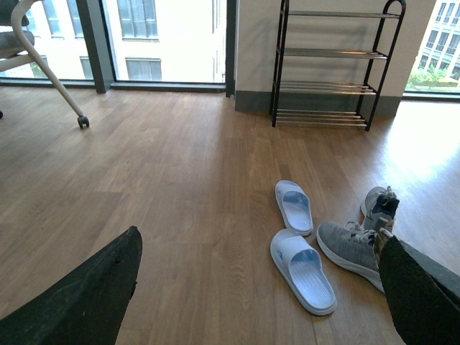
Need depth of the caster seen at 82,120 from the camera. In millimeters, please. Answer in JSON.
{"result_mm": 1444}
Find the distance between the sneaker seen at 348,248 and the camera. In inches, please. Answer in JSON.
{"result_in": 27.8}
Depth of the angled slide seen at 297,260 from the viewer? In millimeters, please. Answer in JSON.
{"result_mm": 696}
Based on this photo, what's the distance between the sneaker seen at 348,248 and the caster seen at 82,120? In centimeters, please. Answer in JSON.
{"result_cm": 135.8}
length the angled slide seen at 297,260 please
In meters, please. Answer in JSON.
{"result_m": 0.226}
